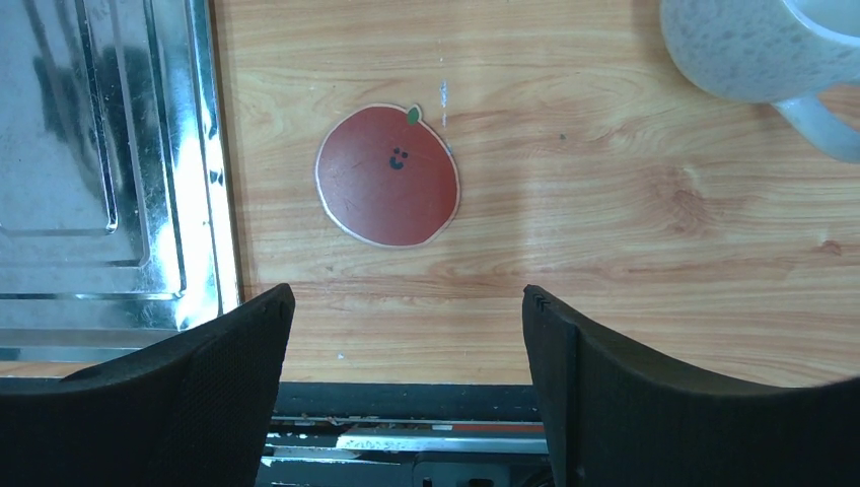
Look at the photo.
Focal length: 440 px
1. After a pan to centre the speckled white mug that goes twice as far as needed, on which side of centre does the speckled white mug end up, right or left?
left
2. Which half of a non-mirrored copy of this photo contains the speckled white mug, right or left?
right
